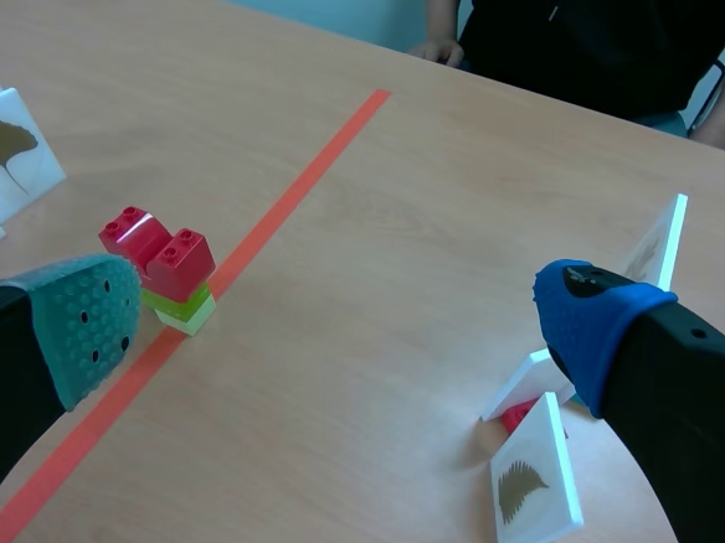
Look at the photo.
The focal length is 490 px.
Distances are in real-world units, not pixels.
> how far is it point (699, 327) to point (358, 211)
420 millimeters
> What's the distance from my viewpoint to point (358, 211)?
485 millimeters
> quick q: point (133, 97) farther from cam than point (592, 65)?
no
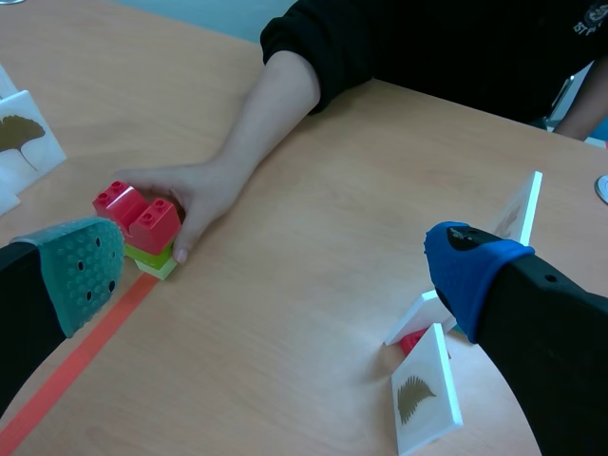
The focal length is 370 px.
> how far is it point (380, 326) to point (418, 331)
44 millimeters
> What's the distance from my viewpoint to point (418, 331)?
341 millimeters
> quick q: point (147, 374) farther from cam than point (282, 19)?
no
